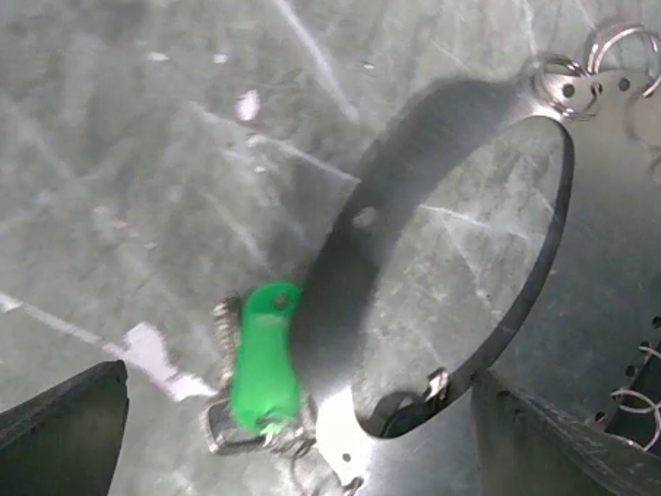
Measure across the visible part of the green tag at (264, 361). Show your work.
Physical size ~ 4.8 cm
Edge pixels: (264, 286), (264, 433)
Size in pixels = 433 - 286 = 147 px
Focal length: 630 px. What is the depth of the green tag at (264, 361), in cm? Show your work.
Distance from the camera = focal length * physical size / size in pixels = 630 * 4.8 / 147 = 20.6 cm
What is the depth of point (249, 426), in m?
0.20
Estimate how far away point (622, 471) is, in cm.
8.5
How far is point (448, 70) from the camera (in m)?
0.19
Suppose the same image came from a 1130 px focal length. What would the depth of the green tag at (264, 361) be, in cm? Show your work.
Distance from the camera = focal length * physical size / size in pixels = 1130 * 4.8 / 147 = 36.9 cm
